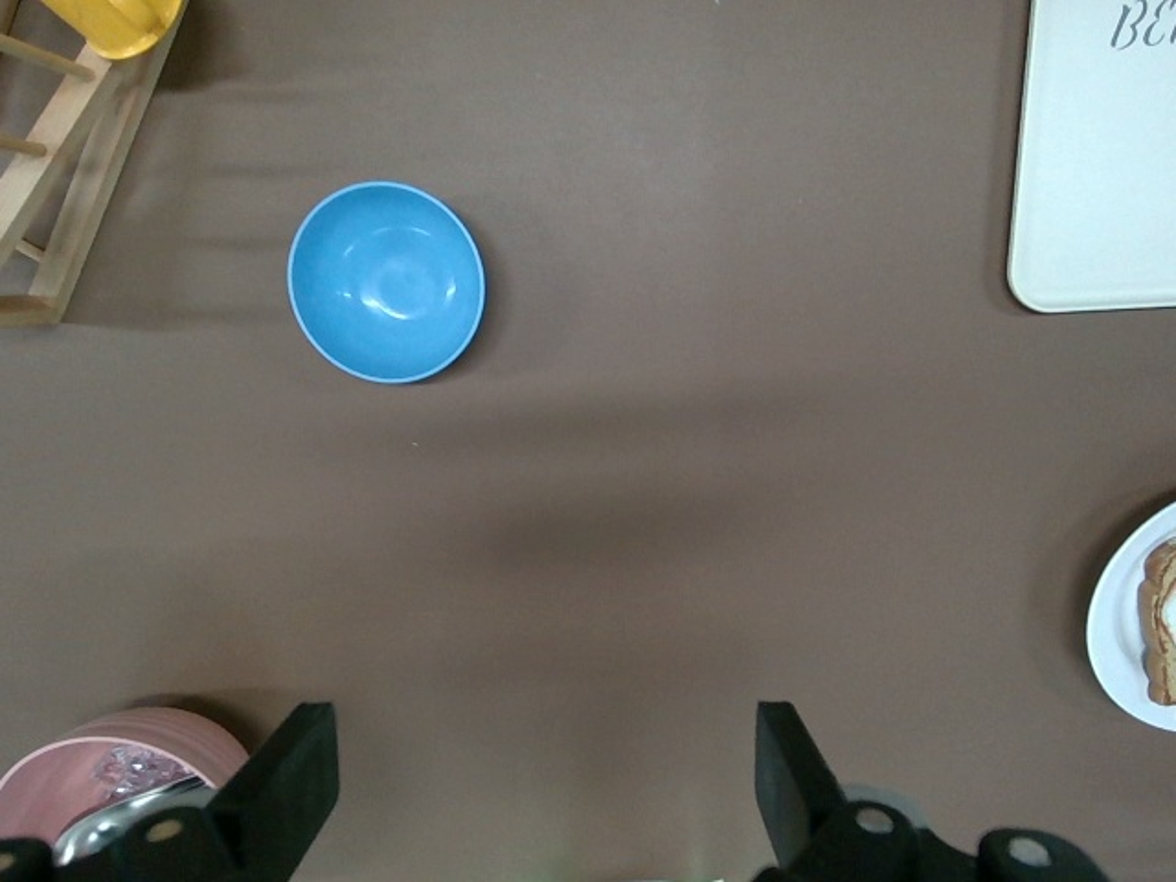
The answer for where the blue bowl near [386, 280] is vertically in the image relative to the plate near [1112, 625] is up.
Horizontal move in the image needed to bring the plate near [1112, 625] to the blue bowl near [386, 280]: left.
